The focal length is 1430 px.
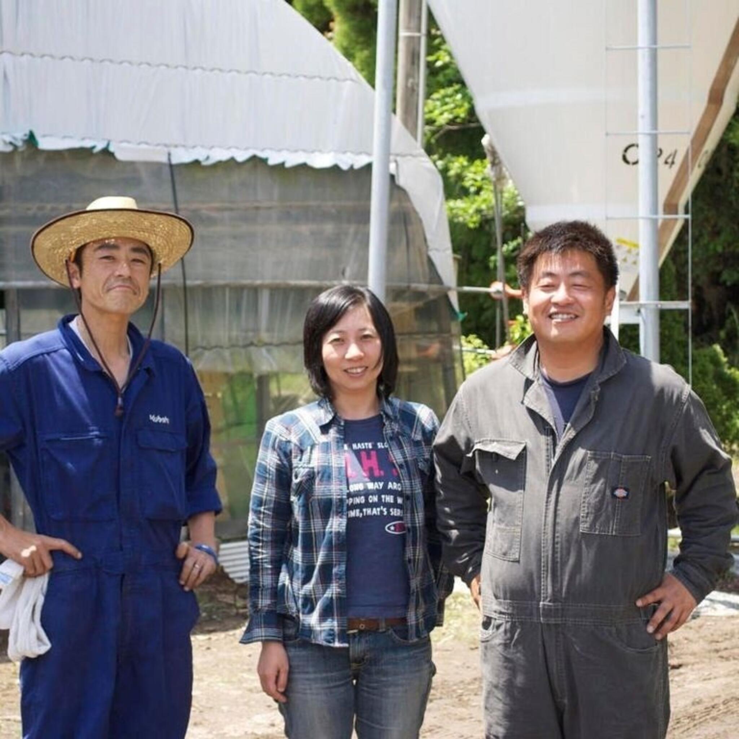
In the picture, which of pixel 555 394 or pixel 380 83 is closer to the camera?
pixel 555 394

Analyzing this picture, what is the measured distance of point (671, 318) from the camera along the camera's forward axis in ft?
42.9

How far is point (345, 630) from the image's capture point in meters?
3.48

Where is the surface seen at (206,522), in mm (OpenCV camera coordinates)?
(-445, 420, 3912)

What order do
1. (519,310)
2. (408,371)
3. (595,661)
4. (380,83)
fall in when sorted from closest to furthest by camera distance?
(595,661)
(380,83)
(408,371)
(519,310)

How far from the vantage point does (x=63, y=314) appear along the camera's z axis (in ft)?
27.2

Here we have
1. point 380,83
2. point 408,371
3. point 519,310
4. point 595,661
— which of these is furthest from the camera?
point 519,310

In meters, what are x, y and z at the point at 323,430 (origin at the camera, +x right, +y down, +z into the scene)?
(-0.12, 0.16, 3.63)

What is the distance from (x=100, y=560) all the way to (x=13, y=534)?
236 millimetres

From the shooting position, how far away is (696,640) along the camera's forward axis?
7527 millimetres

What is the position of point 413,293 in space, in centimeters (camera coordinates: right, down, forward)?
(30, -51, 967)

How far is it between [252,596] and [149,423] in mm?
514

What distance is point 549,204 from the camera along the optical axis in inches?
383

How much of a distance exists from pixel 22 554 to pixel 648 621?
1.53 m

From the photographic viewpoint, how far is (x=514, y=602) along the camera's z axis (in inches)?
133

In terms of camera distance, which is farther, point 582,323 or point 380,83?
point 380,83

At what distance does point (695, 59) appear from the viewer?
9.46 metres

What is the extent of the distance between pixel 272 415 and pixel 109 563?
5622 millimetres

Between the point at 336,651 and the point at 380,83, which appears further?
the point at 380,83

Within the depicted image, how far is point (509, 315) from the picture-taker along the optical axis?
59.0ft

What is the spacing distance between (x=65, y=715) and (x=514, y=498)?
4.06 ft

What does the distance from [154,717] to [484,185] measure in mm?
14054

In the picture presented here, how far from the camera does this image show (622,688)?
3.33 m
